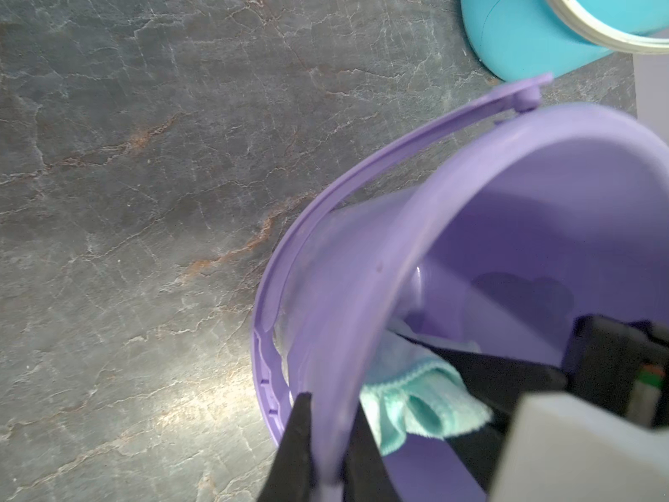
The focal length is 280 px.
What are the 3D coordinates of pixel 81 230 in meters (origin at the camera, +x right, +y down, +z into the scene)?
(-0.184, -0.014, 0.194)

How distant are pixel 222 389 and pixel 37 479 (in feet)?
0.42

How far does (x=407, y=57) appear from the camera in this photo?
0.30 meters

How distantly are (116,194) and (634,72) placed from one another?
0.72 metres

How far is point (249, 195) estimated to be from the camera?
0.788ft

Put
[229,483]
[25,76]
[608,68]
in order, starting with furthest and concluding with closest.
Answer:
1. [608,68]
2. [229,483]
3. [25,76]

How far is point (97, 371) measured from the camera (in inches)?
7.87

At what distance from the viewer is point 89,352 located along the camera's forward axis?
0.649ft

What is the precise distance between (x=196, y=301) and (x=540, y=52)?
15.17 inches

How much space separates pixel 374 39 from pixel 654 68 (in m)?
0.48

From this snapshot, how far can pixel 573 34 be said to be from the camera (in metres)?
0.25

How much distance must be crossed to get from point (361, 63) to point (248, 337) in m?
0.27

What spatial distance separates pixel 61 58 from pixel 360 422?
0.29 m

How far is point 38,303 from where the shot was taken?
0.19 m

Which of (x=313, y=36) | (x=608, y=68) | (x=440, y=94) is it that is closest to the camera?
(x=313, y=36)

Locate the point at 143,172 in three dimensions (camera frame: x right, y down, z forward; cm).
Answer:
(-14.7, -5.6, 20.9)

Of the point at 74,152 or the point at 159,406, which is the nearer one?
the point at 74,152

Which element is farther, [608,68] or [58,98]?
[608,68]

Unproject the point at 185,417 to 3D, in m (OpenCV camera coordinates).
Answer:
(-0.120, 0.126, 0.223)

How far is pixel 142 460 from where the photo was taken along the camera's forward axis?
0.21 m

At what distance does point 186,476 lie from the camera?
224mm

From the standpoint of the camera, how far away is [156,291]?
21.4 centimetres

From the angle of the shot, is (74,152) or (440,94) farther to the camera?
(440,94)
